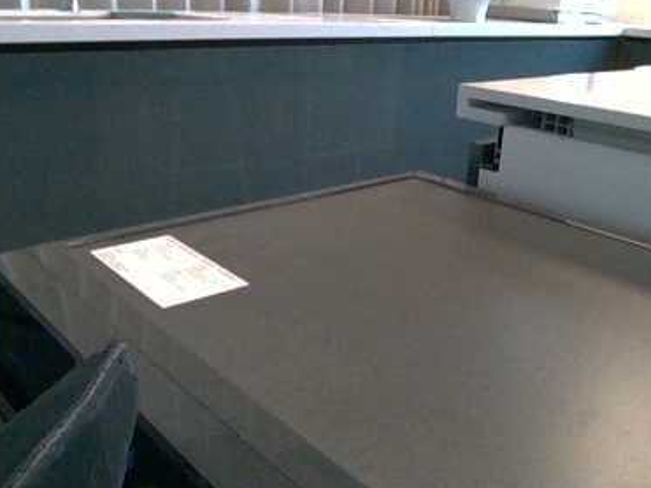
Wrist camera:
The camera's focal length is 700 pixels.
* **end effector approach offset of the dark boxy appliance at x=429, y=390:** 21.8 centimetres
* **sideways alignment to the dark boxy appliance at x=429, y=390:** 3.7 centimetres right
* **gripper-frame up/down to the dark boxy appliance at x=429, y=390:** 23.3 centimetres down
